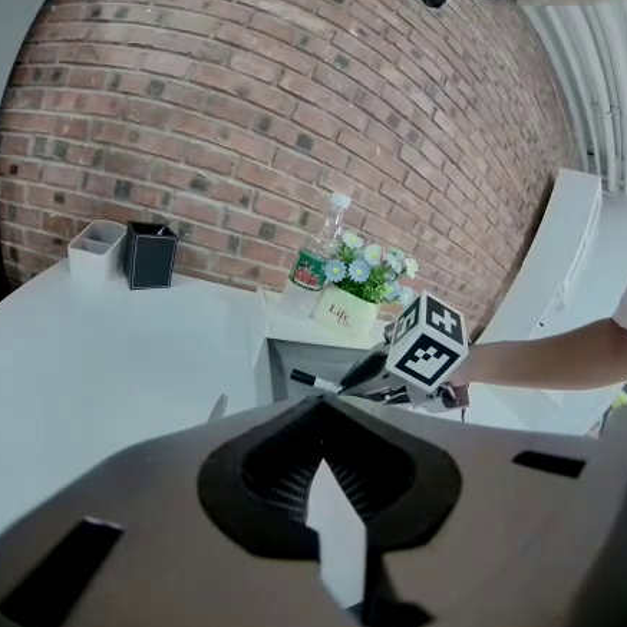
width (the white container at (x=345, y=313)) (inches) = 2.7
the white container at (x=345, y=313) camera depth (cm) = 38.2
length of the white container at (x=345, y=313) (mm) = 107
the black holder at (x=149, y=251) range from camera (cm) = 35.5
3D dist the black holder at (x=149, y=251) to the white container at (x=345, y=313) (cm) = 39.1
